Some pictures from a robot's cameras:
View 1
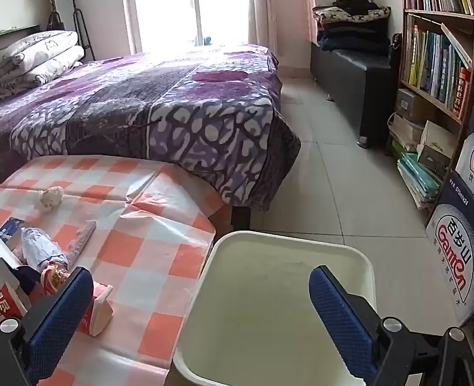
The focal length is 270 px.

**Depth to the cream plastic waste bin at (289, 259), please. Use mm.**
About 387 mm.

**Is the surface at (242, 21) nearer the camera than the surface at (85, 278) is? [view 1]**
No.

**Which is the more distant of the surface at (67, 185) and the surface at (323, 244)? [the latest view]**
The surface at (67, 185).

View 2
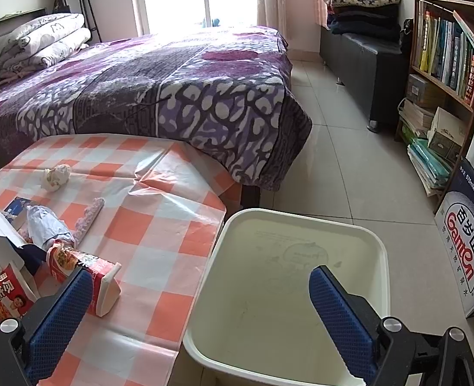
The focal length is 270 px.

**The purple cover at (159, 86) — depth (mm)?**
About 571 mm.

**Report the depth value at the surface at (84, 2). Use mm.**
About 1945 mm.

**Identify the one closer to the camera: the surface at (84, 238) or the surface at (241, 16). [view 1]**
The surface at (84, 238).

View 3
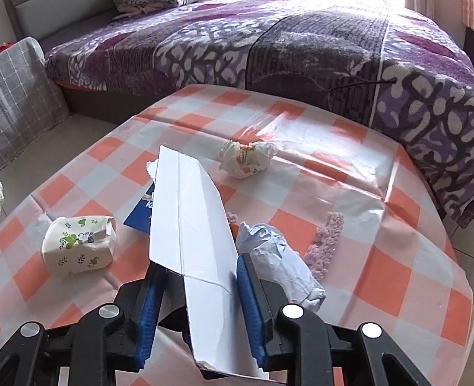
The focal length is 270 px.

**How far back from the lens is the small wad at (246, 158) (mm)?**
About 312 mm.

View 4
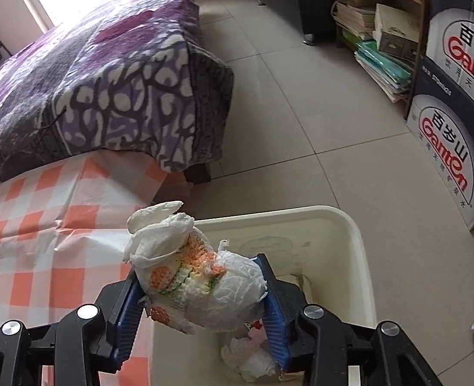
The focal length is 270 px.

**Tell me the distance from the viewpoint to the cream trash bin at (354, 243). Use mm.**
About 259 mm.

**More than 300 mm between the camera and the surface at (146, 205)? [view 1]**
Yes.

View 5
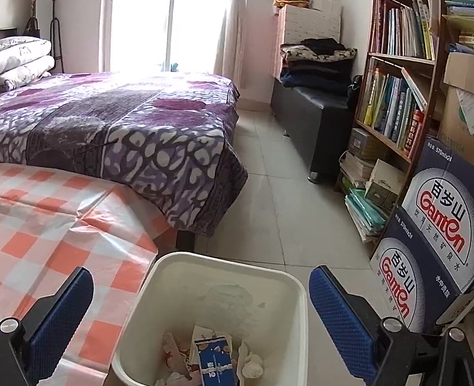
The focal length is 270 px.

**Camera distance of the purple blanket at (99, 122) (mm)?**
About 632 mm.

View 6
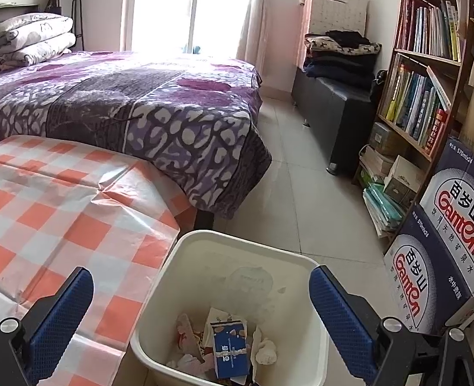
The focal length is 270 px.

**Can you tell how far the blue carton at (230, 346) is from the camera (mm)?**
About 400 mm.

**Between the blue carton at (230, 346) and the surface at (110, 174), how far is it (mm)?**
About 388 mm.

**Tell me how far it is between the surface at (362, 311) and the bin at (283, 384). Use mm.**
About 336 mm.

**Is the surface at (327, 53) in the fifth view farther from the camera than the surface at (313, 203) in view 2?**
Yes.

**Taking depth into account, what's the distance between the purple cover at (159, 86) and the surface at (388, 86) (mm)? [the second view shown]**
About 941 mm.

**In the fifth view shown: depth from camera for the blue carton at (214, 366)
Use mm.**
About 385 mm.

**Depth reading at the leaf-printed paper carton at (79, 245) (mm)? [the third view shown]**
About 237 mm.

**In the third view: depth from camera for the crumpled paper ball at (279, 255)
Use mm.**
About 193 mm.

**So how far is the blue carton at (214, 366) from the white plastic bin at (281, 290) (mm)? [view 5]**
About 177 mm.

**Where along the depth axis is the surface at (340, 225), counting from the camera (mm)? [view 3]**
About 268 mm.

